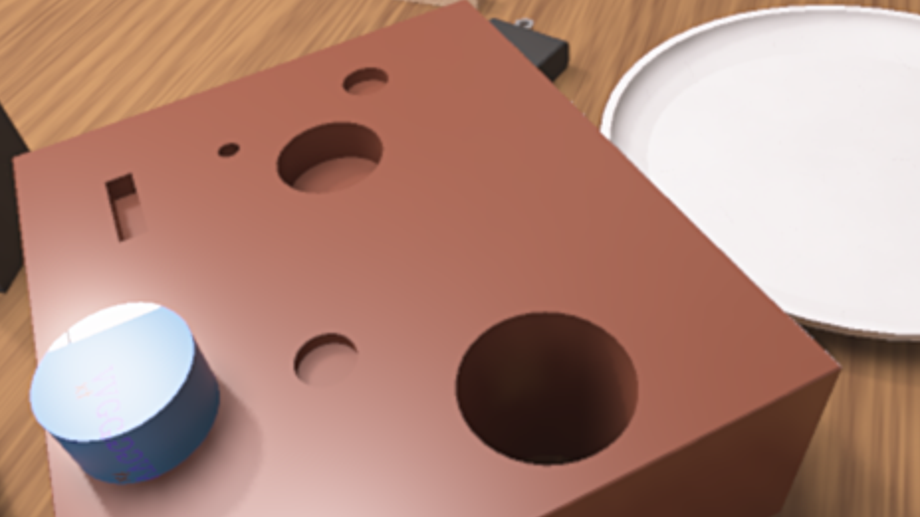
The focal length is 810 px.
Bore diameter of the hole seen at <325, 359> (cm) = 1.7
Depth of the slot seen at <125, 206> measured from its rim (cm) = 0.9
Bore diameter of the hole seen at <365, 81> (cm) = 1.7
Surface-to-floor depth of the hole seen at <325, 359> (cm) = 0.5
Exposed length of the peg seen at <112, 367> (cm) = 2.1
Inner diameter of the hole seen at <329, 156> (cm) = 3.7
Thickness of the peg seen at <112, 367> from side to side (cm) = 3.9
